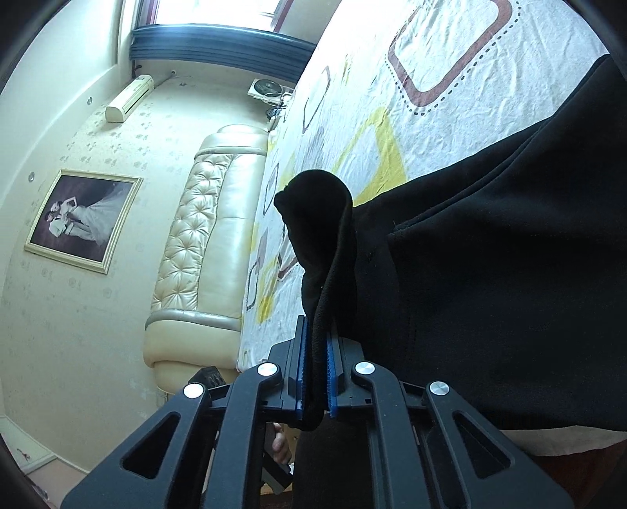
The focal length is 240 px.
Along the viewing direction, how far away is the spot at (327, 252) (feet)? 0.5 ft
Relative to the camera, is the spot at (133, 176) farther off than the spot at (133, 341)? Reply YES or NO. YES
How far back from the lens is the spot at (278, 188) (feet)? 3.1 ft
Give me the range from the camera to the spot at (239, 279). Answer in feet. 4.1 ft
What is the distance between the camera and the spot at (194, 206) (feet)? 4.6 ft
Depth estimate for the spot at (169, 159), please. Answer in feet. 5.6 ft
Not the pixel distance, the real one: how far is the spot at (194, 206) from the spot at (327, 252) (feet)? 5.1 ft
